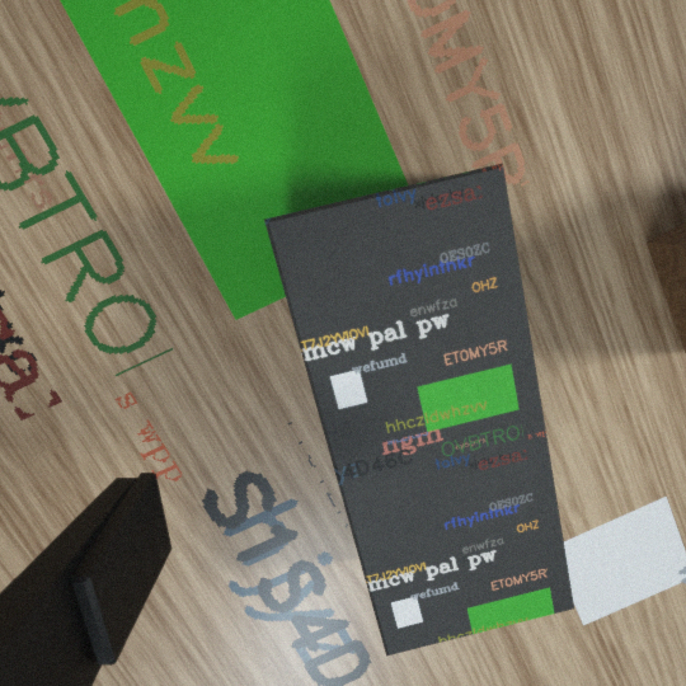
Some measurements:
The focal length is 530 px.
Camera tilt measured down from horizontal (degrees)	76
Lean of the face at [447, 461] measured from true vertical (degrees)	90
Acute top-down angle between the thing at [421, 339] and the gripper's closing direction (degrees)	77
